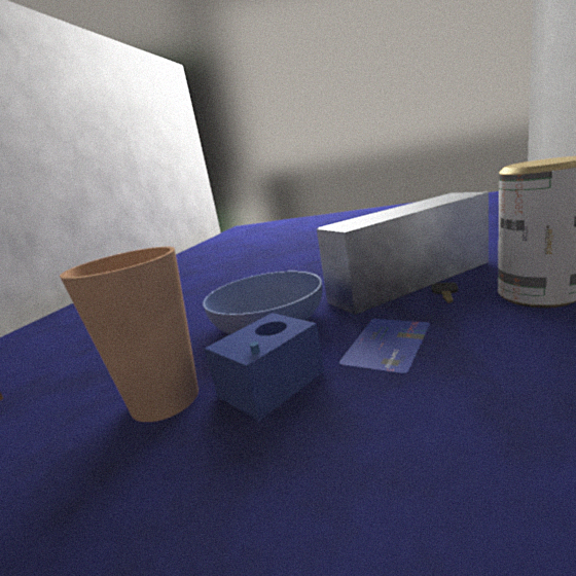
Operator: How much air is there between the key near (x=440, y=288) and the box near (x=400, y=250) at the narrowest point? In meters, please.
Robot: 0.005 metres
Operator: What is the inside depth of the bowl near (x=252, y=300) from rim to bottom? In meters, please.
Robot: 0.036 metres
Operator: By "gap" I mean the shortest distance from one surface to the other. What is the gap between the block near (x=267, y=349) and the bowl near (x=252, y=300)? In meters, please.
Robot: 0.016 metres
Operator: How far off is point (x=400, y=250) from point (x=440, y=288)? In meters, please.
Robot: 0.062 metres
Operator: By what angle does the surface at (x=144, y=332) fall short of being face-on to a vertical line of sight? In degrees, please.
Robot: 84°
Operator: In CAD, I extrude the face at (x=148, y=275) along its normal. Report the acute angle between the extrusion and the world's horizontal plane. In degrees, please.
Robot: 6°
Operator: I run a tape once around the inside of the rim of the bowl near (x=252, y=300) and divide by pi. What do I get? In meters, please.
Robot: 0.122 metres
